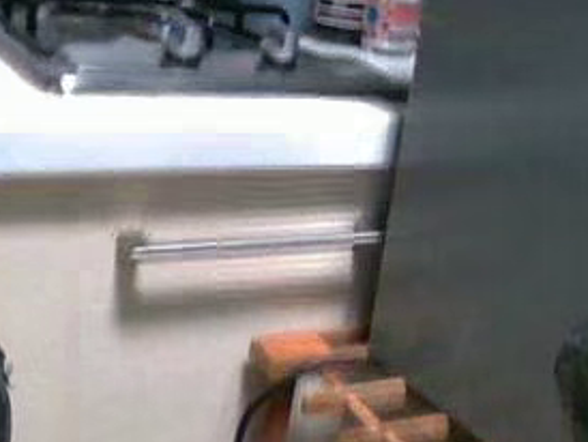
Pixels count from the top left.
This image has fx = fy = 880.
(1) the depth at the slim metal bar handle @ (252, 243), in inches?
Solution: 22.3 in
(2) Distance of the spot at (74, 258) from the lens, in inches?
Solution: 20.7 in
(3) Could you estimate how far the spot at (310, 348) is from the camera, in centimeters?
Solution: 60.1 cm
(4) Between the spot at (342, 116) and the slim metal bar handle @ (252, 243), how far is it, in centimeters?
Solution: 10.0 cm
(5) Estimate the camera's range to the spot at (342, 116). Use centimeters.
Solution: 57.0 cm
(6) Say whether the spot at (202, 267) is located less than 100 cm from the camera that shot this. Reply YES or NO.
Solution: YES
